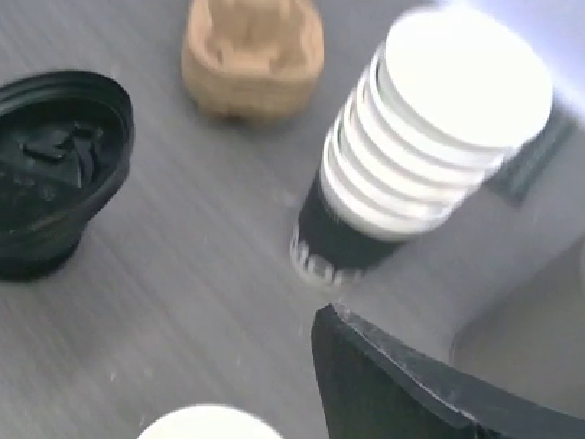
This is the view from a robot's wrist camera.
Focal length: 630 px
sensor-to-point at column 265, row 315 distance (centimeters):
45.0
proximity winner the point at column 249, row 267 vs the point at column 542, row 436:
point at column 542, row 436
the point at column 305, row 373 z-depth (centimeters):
43.5
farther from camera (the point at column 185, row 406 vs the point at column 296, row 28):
point at column 296, row 28
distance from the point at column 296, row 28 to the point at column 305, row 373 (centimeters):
27.8
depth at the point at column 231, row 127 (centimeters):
54.1
